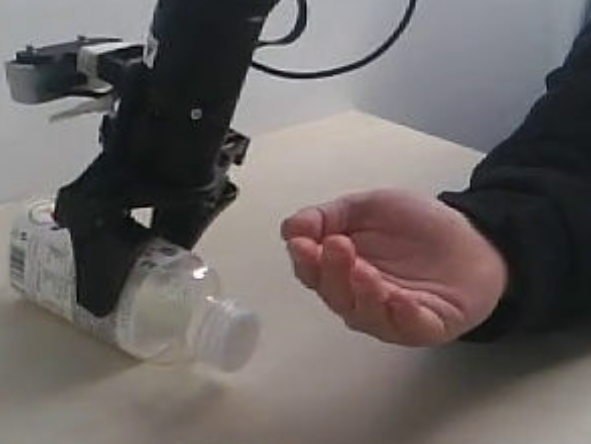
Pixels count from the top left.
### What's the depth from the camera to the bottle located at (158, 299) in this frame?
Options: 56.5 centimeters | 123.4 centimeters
56.5 centimeters

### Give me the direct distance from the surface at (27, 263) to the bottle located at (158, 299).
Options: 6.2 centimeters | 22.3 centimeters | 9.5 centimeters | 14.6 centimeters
9.5 centimeters

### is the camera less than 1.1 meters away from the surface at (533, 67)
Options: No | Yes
No

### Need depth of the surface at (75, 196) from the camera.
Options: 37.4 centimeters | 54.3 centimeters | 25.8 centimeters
54.3 centimeters

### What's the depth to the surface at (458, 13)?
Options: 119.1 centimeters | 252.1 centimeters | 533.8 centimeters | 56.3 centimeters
119.1 centimeters

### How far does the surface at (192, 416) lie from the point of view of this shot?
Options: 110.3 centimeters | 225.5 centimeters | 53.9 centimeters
53.9 centimeters

